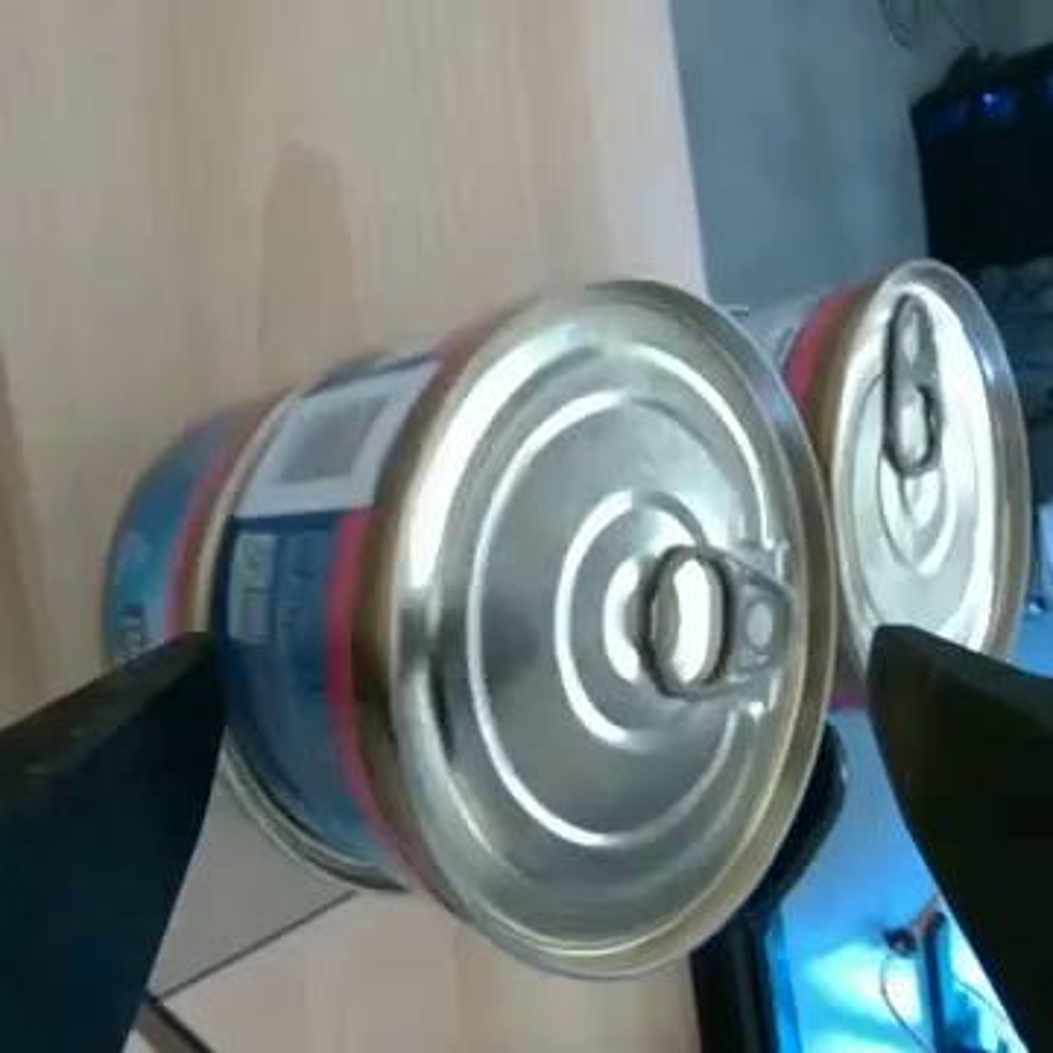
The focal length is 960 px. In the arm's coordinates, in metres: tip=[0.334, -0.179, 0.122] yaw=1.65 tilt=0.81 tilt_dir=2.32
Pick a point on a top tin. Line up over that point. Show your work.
Top tin: pixel (516, 598)
Going straight down, the gripper lands at: (532, 691)
Offset right in the picture ≈ -0.003 m
Offset up in the picture ≈ 0.010 m
Picture right, in the arm's axes = (cos(yaw), sin(yaw)) = (cos(1.65), sin(1.65)) = (-0.079, 0.997)
Picture up, in the arm's axes = (-sin(yaw), cos(yaw)) = (-0.997, -0.079)
Move = offset right * picture right + offset up * picture up = -0.003 * (-0.079, 0.997) + 0.010 * (-0.997, -0.079) = (-0.010, -0.004) m
New position = tip + move = (0.334, -0.179) + (-0.010, -0.004) = (0.324, -0.183) m
Distance to move = sqrt((-0.010)^2 + (-0.004)^2) = 0.011 m
Lined up already (within 0.02 m)? 0.011 < 0.02, so yes
